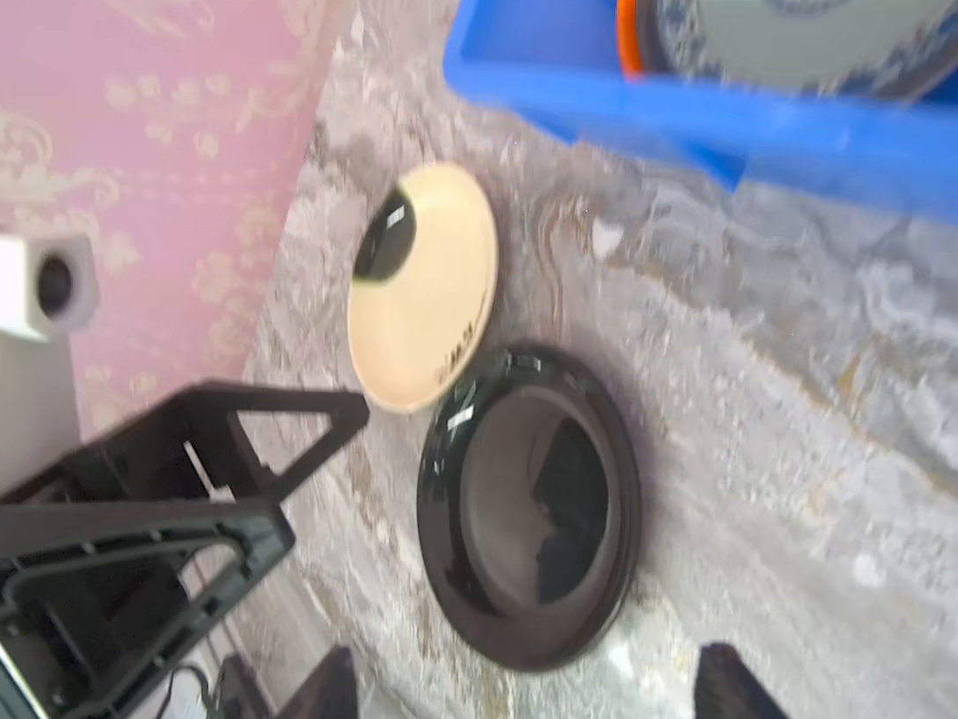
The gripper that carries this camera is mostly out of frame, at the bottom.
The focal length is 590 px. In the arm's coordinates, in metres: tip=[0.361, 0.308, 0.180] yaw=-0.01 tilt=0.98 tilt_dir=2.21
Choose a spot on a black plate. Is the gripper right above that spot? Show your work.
Black plate: at (528, 493)
Spot straight below the gripper: (825, 593)
Gap right in the picture ≈ -0.136 m
Gap up in the picture ≈ 0.035 m
Picture right, in the arm's axes = (cos(yaw), sin(yaw)) = (cos(-0.01), sin(-0.01)) = (1.000, -0.010)
Picture up, in the arm's axes = (-sin(yaw), cos(yaw)) = (0.010, 1.000)
Move = gap right * picture right + gap up * picture up = -0.136 * (1.000, -0.010) + 0.035 * (0.010, 1.000) = (-0.136, 0.036) m
Target = tip + move = (0.361, 0.308) + (-0.136, 0.036) = (0.225, 0.344) m
Distance to move = sqrt((-0.136)^2 + 0.036^2) = 0.141 m
Lined up (within 0.02 m)? 0.141 >= 0.02, so no
